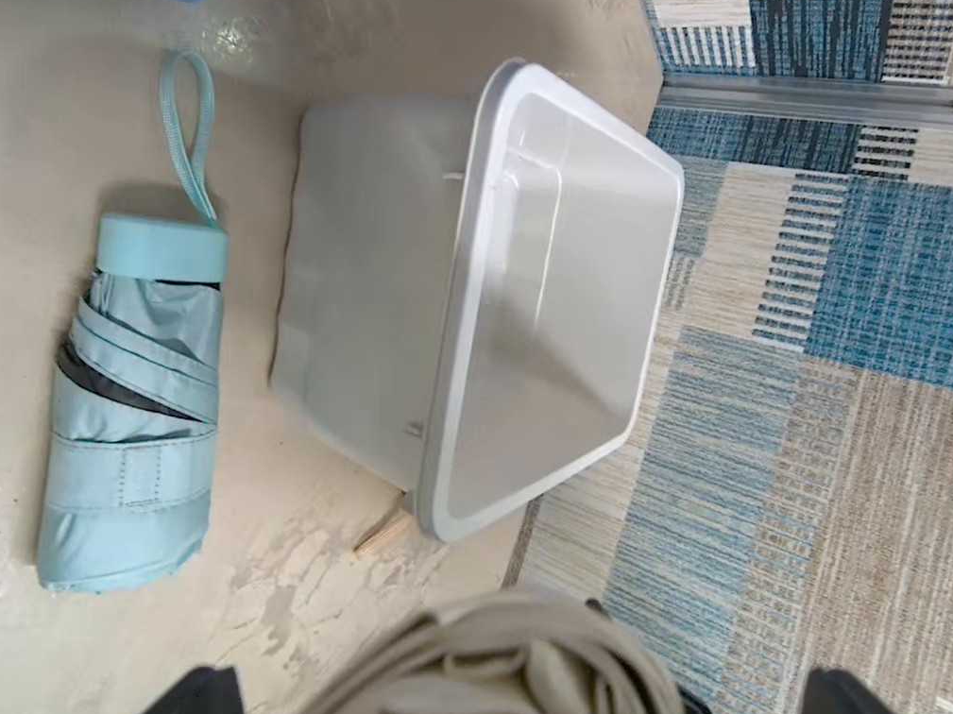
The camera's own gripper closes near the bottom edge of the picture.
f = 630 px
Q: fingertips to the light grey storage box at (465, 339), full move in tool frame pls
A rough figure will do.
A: Left by 26 mm, down by 35 mm, forward by 183 mm
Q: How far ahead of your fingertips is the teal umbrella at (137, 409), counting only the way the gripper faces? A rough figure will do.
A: 170 mm
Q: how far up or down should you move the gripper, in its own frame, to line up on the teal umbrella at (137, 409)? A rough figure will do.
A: Down by 60 mm
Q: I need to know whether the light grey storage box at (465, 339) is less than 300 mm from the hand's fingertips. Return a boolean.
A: True
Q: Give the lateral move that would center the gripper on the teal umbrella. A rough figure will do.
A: Left by 167 mm
